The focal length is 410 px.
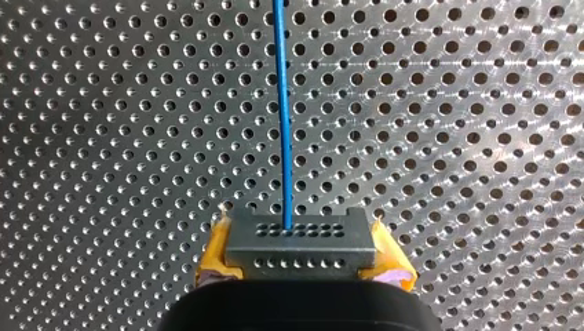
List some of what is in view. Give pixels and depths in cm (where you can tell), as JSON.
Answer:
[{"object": "perforated table", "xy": [446, 138], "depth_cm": 29.3}, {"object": "grey connector", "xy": [299, 239]}, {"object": "blue cable", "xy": [283, 104]}]

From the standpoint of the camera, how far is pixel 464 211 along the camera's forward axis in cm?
30.4

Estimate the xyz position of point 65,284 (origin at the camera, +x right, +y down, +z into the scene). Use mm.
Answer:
(-214, 101, 390)

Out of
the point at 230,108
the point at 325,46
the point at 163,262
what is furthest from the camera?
the point at 163,262

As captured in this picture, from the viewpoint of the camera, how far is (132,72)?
31.3 cm

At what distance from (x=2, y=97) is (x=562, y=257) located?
1.485 ft

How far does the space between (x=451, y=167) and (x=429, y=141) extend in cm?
2.5

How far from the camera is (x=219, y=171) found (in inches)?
12.86

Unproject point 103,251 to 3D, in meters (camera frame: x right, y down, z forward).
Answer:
(-0.169, 0.066, 0.370)

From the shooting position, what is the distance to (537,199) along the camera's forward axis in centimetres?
29.3

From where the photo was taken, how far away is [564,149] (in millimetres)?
280

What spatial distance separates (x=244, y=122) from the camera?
0.31 metres

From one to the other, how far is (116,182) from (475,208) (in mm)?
284

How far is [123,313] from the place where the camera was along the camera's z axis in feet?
1.28

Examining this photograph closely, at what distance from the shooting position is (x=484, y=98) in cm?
27.8

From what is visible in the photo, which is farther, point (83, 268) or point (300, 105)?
point (83, 268)

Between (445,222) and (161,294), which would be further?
(161,294)

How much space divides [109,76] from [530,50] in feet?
0.97
